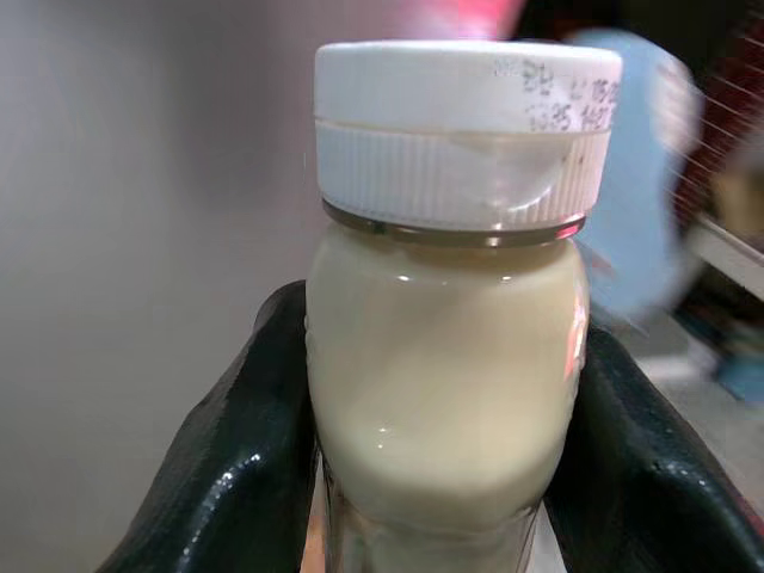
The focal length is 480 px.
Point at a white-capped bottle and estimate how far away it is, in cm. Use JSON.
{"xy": [462, 149], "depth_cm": 5.4}
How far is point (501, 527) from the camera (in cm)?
6.4
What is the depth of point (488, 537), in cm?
6.4
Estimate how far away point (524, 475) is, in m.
0.061
